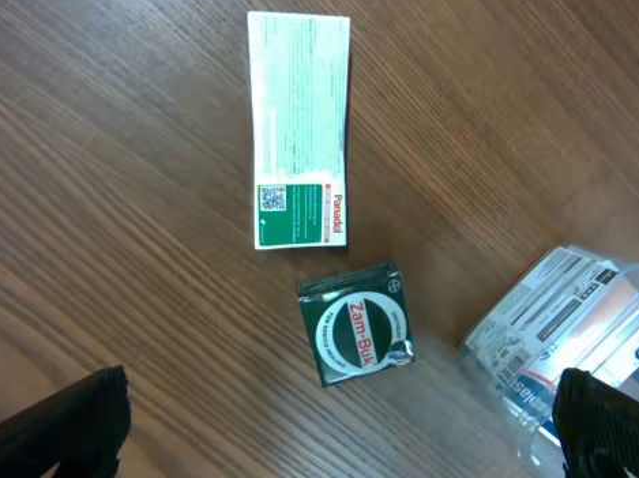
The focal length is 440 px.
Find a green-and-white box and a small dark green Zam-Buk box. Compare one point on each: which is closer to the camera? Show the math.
Green-and-white box: at (299, 42), depth ≈ 21.9 cm
Small dark green Zam-Buk box: at (353, 307), depth ≈ 25.8 cm
Compare the depths: 21.9 < 25.8
Answer: green-and-white box
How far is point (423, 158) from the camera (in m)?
0.274
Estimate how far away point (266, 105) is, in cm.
22.2
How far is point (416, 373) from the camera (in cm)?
30.8
